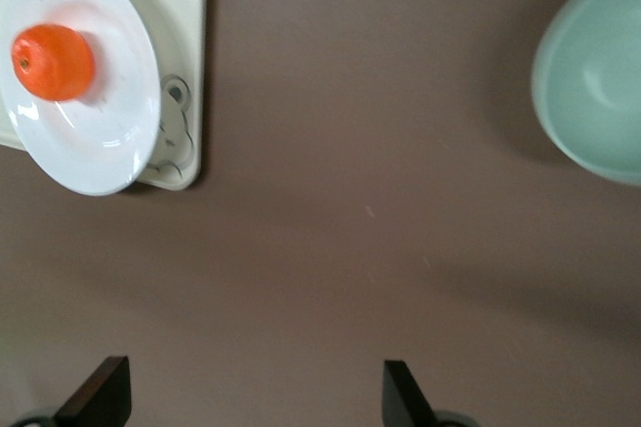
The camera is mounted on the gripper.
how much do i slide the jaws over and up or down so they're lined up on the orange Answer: 21.1 centimetres left, 18.0 centimetres up
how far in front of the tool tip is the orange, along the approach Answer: about 26.7 centimetres
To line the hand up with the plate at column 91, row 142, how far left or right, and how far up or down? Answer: 20.5 centimetres left, 10.2 centimetres up
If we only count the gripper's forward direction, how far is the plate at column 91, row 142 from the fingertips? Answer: about 32.9 centimetres
